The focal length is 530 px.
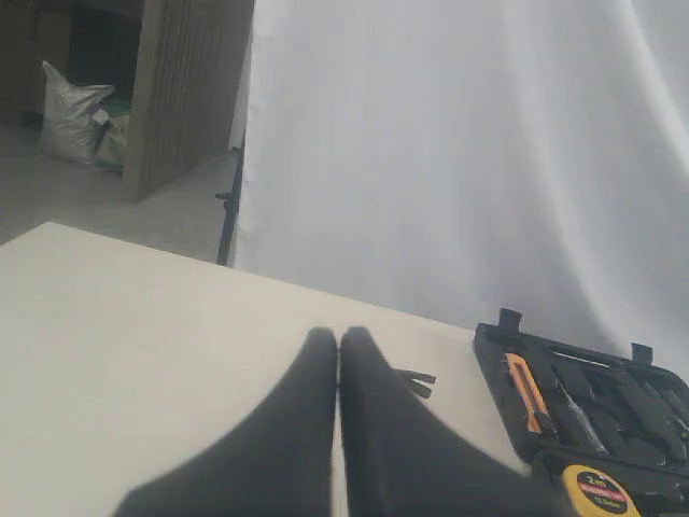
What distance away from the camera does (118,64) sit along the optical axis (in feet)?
7.809

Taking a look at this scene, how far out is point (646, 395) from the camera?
1.713 feet

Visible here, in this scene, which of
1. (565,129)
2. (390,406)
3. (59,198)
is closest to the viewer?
(390,406)

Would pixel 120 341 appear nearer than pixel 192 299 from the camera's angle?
Yes

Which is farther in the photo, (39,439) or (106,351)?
(106,351)

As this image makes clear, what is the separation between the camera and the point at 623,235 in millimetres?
671

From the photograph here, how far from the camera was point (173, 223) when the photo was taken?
1.908 metres

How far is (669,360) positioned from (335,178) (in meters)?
0.485

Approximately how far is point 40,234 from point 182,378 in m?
0.256

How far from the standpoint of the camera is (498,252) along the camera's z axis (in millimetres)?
713

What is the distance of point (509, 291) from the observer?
728 millimetres

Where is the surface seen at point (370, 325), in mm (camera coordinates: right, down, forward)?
(32, 102, 591)

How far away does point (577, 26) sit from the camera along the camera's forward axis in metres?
0.610

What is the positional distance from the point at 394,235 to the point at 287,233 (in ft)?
0.484

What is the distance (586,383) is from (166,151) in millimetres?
1961

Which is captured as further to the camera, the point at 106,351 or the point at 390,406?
the point at 106,351

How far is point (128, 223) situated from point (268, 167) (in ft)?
4.253

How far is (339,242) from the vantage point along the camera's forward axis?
735 mm

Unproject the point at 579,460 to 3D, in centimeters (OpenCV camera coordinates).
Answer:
(17.2, 16.4, 38.9)

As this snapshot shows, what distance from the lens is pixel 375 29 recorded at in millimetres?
635

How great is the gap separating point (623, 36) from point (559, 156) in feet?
0.480

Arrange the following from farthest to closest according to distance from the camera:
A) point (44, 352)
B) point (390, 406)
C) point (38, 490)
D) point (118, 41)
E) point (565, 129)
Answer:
point (118, 41)
point (565, 129)
point (44, 352)
point (38, 490)
point (390, 406)

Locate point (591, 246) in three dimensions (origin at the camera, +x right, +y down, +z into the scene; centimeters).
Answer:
(31.8, 1.5, 68.2)
